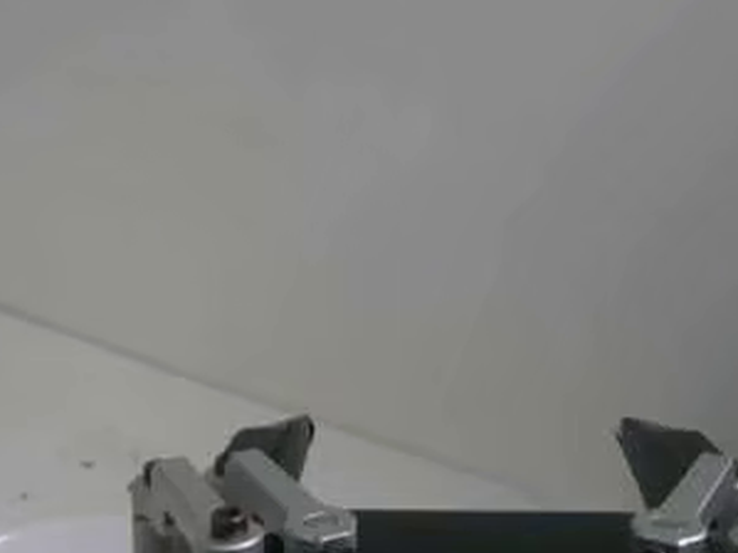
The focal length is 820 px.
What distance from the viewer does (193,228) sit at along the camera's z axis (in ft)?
1.93

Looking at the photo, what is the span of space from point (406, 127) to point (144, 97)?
184mm

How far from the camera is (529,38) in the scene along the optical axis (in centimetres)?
51.7

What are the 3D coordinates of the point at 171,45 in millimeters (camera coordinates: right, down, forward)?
(-134, -158, 566)

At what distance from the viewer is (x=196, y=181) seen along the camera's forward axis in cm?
58.0

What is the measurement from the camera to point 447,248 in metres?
0.56

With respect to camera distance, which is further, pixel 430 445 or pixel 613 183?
pixel 430 445

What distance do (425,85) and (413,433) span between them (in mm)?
245

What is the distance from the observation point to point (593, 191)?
53.1 centimetres

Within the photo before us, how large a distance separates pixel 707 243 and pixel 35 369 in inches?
17.66

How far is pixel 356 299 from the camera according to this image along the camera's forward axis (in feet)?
1.90

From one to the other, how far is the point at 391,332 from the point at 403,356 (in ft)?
0.07

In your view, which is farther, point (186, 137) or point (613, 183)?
point (186, 137)

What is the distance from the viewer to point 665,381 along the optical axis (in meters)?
0.55

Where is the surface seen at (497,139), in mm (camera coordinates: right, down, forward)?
(86, -91, 536)

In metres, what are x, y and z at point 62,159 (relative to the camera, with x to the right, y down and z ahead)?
(-0.216, -0.083, 0.595)

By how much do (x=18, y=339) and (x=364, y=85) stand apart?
0.974ft

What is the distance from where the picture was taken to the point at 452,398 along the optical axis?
582mm

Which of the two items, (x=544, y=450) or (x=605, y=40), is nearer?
(x=605, y=40)

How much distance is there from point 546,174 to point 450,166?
64 millimetres

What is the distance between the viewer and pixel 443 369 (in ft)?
1.90
